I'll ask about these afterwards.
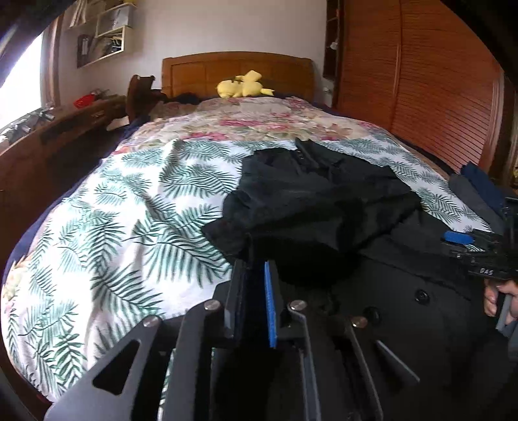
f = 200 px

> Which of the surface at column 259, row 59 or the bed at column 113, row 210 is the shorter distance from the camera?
the bed at column 113, row 210
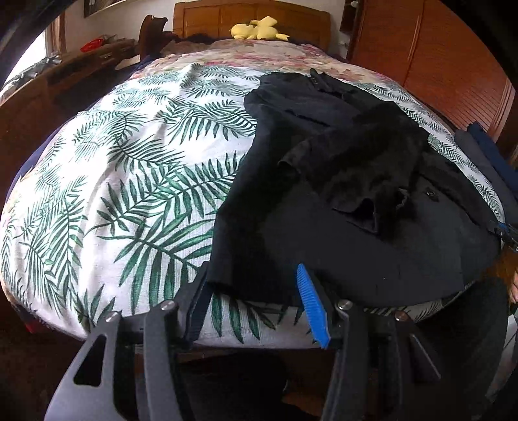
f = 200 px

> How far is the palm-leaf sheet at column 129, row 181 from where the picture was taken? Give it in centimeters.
17.2 cm
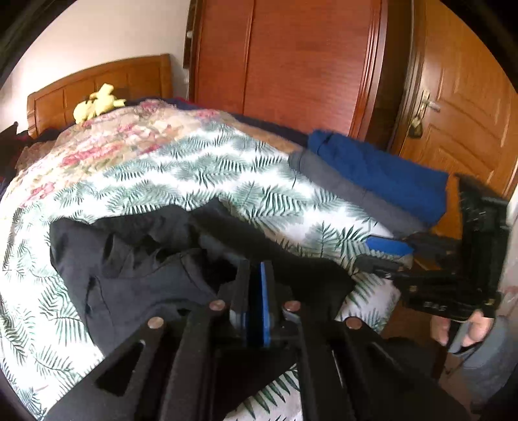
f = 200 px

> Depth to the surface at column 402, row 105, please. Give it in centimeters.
78.0 cm
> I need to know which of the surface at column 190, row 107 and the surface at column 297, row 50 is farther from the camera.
the surface at column 190, row 107
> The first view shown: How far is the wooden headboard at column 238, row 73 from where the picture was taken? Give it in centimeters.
149.9 cm
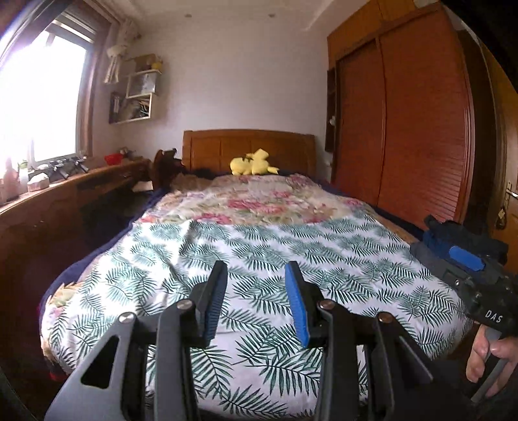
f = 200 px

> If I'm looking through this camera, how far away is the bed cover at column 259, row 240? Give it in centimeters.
80.2 cm
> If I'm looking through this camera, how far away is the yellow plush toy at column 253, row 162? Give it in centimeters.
195.2 cm
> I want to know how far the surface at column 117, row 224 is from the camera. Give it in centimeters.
124.7 cm
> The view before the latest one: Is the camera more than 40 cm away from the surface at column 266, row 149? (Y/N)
Y
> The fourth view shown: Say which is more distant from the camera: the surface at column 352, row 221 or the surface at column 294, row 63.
the surface at column 294, row 63
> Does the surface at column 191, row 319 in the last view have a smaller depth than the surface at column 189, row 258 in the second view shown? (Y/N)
Y
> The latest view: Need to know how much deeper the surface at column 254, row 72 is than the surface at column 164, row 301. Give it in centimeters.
142.7 cm
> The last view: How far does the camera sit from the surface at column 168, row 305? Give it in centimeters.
41.0 cm
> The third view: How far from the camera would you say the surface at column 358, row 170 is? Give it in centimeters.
36.1 cm
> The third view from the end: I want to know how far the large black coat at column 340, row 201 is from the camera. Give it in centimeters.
16.0 cm
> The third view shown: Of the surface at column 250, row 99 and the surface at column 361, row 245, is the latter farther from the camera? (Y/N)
N
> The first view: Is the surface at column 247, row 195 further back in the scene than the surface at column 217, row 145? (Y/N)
N
